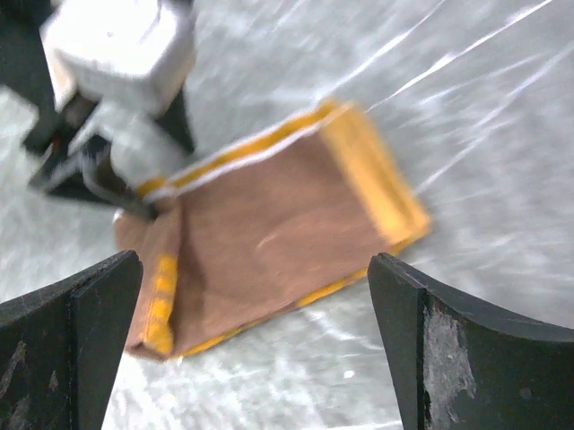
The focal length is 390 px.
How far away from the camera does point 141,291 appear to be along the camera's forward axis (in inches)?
9.85

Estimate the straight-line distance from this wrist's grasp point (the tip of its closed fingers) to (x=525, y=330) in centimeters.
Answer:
9.4

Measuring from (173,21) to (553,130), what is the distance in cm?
28.1

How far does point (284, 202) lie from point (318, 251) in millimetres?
45

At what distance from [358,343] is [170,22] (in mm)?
227

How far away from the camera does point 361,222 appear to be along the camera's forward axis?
25.7 centimetres

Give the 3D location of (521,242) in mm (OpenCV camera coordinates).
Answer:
(163, 19, 277)

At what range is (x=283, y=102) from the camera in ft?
1.078

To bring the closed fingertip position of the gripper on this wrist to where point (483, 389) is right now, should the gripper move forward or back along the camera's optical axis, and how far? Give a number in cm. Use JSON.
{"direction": "back", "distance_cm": 7.8}

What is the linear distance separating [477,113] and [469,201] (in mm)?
71

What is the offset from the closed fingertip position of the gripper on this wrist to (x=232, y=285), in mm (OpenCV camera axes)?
(-25, 31, 119)

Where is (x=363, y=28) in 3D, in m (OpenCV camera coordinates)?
(0.066, -0.161, 0.337)

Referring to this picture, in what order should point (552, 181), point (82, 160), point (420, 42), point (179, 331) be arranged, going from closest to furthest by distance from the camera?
point (82, 160)
point (179, 331)
point (552, 181)
point (420, 42)

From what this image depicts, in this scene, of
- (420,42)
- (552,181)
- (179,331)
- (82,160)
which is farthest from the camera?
(420,42)

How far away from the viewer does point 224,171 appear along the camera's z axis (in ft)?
0.974

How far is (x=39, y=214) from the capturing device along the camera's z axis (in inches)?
13.09

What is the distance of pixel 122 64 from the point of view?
0.143m

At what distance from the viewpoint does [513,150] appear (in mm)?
294

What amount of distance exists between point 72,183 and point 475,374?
23.9cm

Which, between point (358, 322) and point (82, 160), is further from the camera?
point (358, 322)

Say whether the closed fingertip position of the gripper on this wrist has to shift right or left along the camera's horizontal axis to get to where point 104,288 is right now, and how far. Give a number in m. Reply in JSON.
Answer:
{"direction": "left", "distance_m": 0.042}

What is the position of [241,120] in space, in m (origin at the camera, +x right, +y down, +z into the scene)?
(-0.039, -0.081, 0.330)

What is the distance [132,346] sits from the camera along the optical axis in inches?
9.25

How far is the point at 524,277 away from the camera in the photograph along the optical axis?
271mm

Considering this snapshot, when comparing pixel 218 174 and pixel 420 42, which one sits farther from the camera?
pixel 420 42

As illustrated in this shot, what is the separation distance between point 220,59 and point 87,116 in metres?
0.162

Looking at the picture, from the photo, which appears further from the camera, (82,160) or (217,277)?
(217,277)
